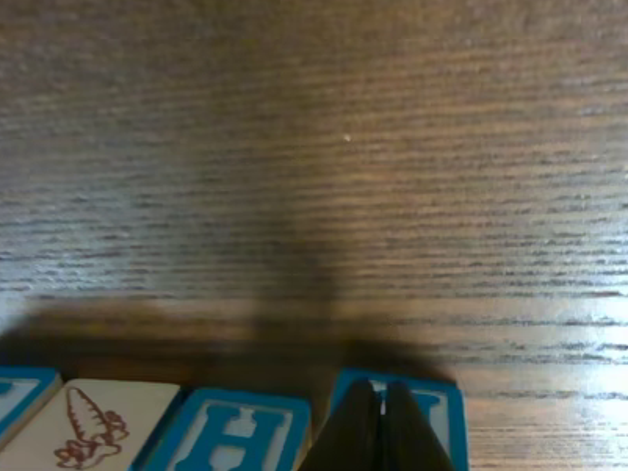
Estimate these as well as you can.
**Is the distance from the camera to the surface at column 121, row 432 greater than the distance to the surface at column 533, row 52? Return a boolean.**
true

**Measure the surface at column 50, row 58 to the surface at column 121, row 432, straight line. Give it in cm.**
8.0

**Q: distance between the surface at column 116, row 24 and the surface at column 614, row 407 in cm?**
13.5

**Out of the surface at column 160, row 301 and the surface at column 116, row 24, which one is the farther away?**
surface at column 160, row 301

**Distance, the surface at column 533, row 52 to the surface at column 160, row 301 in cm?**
9.7

